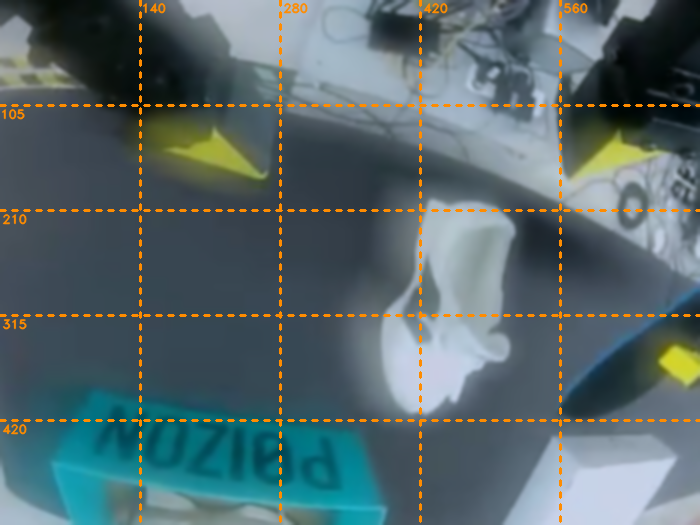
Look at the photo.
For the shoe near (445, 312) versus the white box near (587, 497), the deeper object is the white box.
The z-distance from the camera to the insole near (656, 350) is 0.252 m.
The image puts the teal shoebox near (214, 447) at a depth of 0.441 m.
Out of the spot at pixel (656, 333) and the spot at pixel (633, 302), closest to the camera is the spot at pixel (656, 333).
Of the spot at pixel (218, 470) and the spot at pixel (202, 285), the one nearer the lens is the spot at pixel (218, 470).
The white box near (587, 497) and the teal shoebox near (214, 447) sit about 0.666 m from each other.
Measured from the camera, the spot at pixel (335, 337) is 0.518 m away.
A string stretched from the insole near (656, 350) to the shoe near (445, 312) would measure 0.228 m.
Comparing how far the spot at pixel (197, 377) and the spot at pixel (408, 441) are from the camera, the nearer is the spot at pixel (197, 377).
